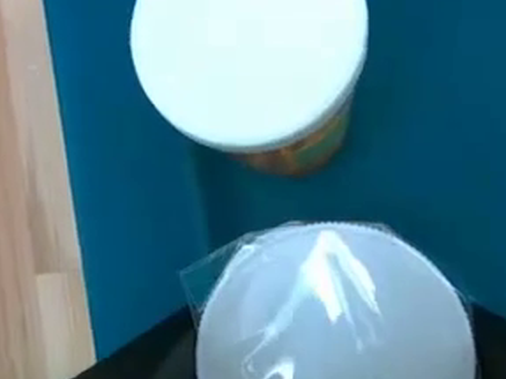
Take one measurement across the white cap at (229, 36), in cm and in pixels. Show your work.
True size ~ 4.4 cm
Opposite edges: (135, 60), (364, 3)
Size in the image = sqrt((364 - 135)**2 + (60 - 3)**2) = 236 px
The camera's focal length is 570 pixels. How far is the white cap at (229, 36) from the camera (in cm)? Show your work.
Distance = focal length * true size / size in the image = 570 * 4.4 / 236 = 10.6 cm
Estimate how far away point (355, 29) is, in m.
0.104
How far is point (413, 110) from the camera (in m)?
0.170
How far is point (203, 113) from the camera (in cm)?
10.6
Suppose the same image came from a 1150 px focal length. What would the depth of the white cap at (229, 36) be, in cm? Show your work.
Distance = focal length * true size / size in the image = 1150 * 4.4 / 236 = 21.4 cm
